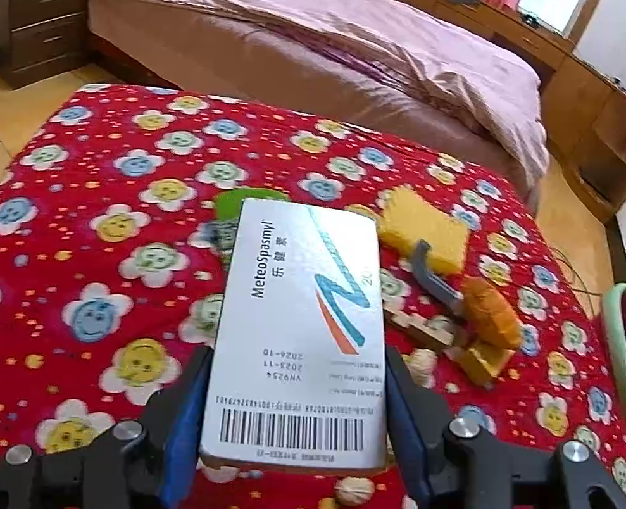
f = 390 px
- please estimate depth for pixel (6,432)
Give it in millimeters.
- roughly 135 mm
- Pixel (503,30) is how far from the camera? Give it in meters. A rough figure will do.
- roughly 2.47 m
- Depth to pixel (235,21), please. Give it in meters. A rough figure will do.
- roughly 1.04 m
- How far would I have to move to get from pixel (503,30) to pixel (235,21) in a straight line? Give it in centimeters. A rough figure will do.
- roughly 252 cm
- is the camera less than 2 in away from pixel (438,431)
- no
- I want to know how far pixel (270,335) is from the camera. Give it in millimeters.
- roughly 106 mm
